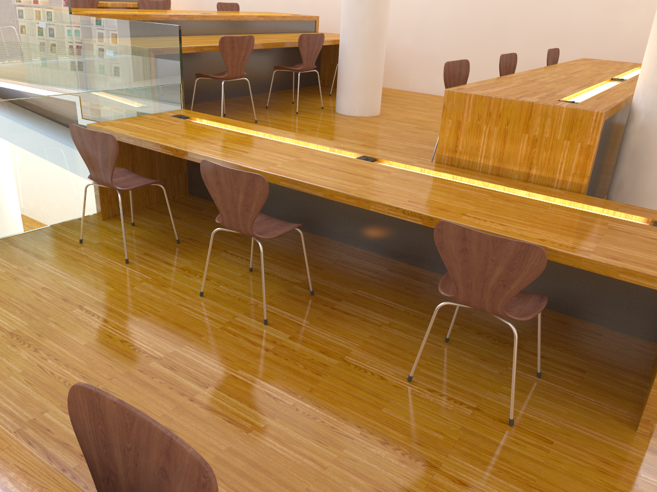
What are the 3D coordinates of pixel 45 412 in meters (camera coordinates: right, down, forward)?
(-0.99, 0.58, 1.98)

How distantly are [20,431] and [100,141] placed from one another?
4.95 feet

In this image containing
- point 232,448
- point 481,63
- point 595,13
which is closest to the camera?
point 232,448

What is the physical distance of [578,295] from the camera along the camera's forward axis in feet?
9.04

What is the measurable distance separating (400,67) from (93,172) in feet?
15.6

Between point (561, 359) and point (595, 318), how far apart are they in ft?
1.41

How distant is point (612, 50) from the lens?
558cm

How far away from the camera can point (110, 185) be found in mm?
3001

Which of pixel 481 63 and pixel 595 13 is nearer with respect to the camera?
pixel 595 13

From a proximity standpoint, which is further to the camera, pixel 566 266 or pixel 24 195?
pixel 24 195

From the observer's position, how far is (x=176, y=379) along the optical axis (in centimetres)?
218

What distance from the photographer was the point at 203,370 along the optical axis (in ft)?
7.36

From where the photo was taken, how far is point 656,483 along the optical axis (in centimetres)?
184

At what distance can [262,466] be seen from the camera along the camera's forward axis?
5.93ft

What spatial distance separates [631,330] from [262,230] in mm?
1788

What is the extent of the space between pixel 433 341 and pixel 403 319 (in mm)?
212

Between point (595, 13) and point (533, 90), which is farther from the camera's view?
point (595, 13)

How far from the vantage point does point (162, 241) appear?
3.36 metres

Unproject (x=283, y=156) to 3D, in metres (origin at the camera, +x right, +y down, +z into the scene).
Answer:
(-0.23, -0.46, 2.95)

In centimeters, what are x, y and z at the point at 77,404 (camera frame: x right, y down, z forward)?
(-47, 30, 107)

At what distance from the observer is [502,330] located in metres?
2.64

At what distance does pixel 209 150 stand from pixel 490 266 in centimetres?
169

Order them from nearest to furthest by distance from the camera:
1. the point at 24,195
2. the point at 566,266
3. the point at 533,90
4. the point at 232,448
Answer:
the point at 232,448, the point at 566,266, the point at 533,90, the point at 24,195
